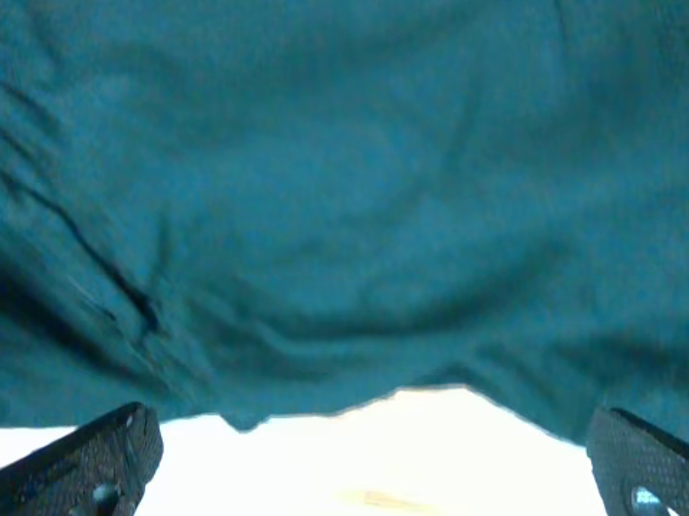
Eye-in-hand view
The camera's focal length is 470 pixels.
What's the depth to the surface at (68, 82)? Tell me briefly. Estimated at 24.1 centimetres.
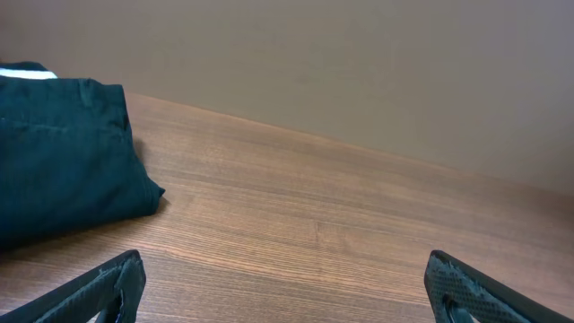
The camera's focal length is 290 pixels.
What's the depth to the surface at (399, 74)? Tell me briefly. Estimated at 55.9 centimetres.
